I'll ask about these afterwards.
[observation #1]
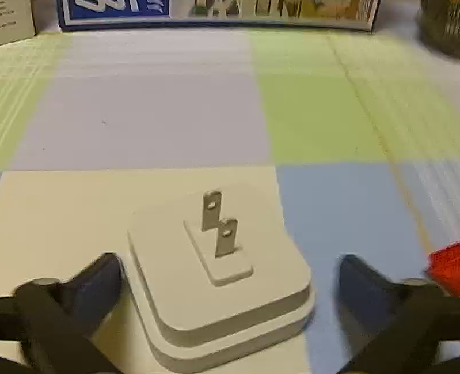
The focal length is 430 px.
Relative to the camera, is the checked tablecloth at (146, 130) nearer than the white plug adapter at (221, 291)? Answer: no
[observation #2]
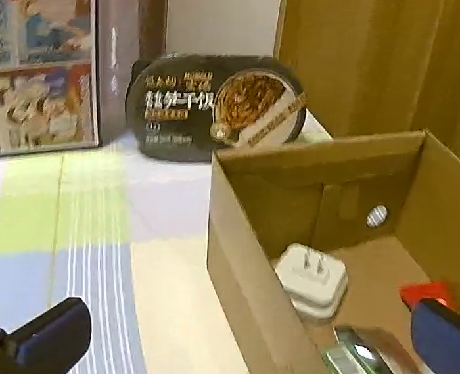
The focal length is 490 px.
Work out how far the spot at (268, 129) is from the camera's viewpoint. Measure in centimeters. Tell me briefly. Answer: That's 58.0 cm.
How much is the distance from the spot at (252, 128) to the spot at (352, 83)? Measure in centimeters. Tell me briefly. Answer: It's about 29.6 cm.
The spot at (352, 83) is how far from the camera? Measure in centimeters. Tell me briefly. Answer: I'd say 79.2 cm.
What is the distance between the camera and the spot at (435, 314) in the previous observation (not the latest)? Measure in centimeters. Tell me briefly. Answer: About 8.6 cm.
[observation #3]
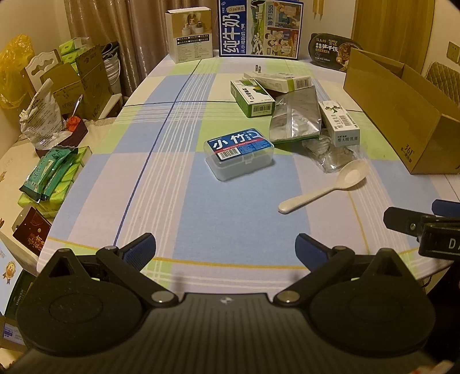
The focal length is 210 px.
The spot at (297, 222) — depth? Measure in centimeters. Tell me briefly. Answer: 22.7 cm or so.
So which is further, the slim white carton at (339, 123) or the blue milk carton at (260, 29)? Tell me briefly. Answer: It would be the blue milk carton.
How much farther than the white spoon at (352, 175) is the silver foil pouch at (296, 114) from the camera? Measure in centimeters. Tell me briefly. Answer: 4.1 cm more distance.
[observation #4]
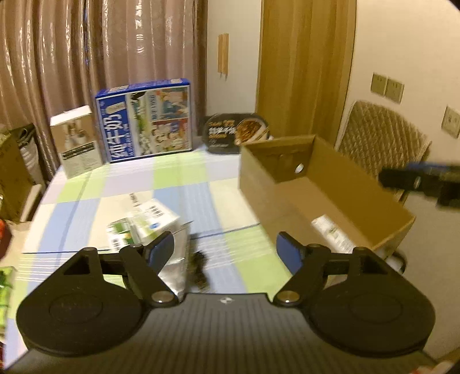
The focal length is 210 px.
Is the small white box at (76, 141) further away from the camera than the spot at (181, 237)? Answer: yes
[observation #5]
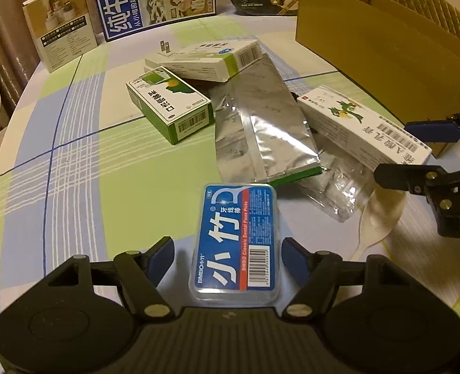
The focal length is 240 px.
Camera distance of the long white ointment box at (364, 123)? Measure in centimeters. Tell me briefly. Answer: Close to 16.6 cm.
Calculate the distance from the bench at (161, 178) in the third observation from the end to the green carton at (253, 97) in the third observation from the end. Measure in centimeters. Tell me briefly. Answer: Around 22.8 cm.
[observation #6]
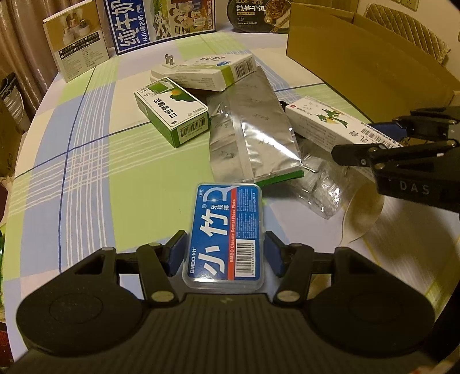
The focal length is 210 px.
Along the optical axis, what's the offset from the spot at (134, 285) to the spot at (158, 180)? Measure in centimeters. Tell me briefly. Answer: Around 6.7 cm deeper.
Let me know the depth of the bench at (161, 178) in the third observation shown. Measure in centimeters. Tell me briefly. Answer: Its depth is about 27.9 cm.
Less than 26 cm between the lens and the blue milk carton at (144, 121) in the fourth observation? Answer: no
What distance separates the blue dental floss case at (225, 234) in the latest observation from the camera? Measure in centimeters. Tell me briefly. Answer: It's 14.1 cm away.
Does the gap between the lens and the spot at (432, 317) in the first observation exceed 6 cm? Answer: yes
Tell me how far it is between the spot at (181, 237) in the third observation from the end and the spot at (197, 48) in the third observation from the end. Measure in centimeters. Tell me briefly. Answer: Straight line: 135.9 cm.
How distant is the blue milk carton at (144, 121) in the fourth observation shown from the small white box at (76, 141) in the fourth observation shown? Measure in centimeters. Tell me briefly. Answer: 21.6 cm or so.
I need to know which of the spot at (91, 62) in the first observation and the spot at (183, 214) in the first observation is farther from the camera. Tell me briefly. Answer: The spot at (91, 62) in the first observation is farther.
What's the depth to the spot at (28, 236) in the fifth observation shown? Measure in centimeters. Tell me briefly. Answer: Depth: 18.2 cm.
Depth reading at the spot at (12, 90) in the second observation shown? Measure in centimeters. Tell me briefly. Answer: I'd estimate 51.5 cm.
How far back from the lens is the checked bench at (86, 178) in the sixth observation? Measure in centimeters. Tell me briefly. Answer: About 21.8 cm from the camera.
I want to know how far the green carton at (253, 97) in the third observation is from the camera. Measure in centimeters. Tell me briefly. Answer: Maybe 37.7 cm.
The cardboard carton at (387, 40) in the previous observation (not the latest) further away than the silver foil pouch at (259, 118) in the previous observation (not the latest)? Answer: yes
